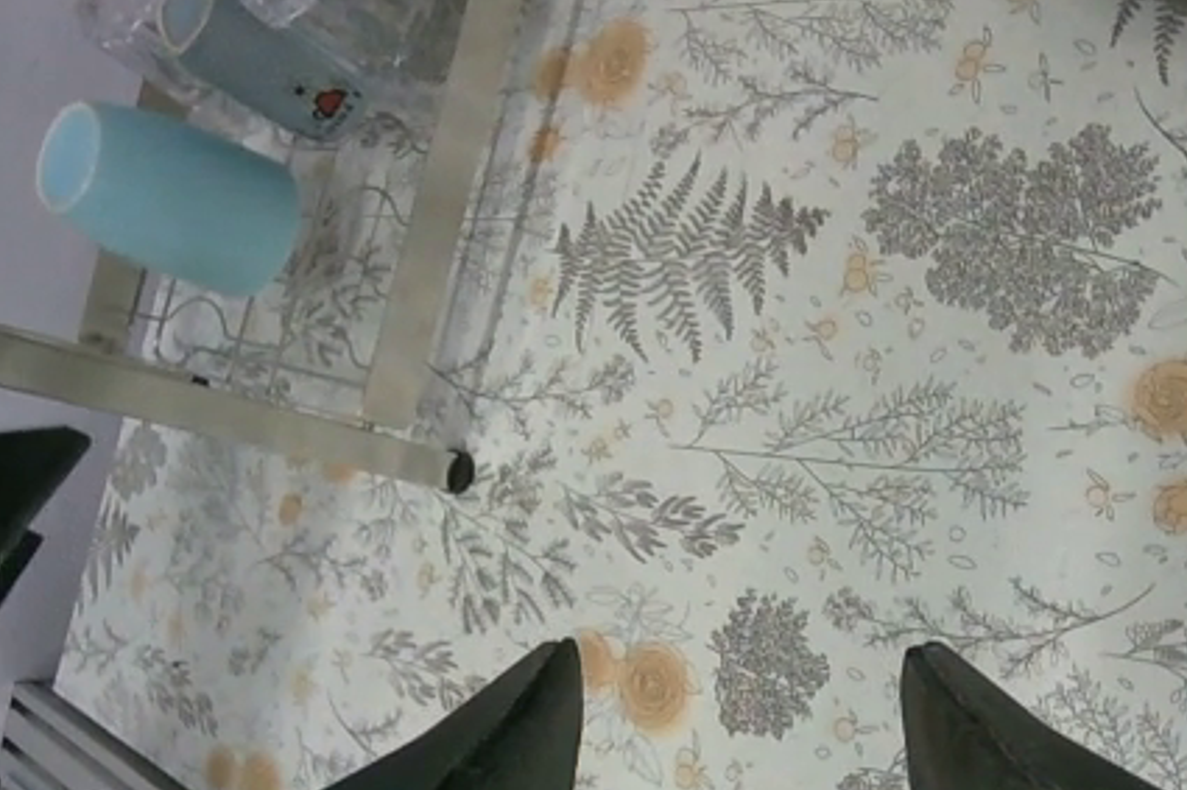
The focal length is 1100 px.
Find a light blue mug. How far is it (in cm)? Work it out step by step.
Location: (157, 188)
Endpoints: (141, 262), (194, 130)
Size in the image = √((194 - 141)² + (262 - 130)²) = 142 px
Actual size ≈ 7.3 cm
Depth = focal length × actual size / size in the image = 1100 × 7.3 / 142 = 56.5 cm
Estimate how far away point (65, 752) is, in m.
0.749
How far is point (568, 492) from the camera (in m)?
0.534
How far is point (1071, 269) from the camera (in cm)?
41.4
